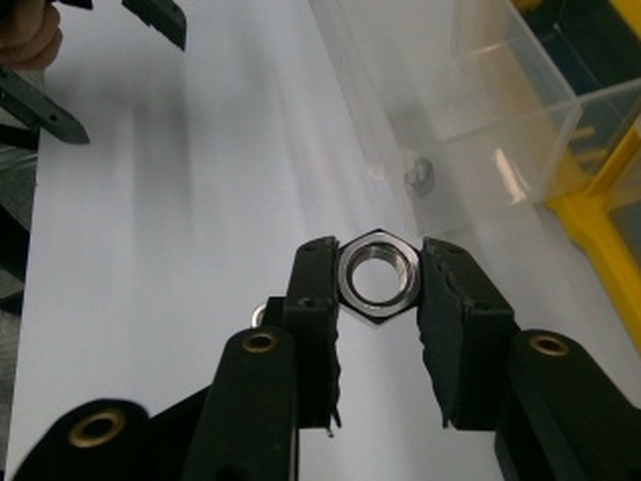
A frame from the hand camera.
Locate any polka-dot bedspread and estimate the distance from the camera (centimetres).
can't see any polka-dot bedspread
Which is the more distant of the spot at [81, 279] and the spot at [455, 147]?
the spot at [81, 279]
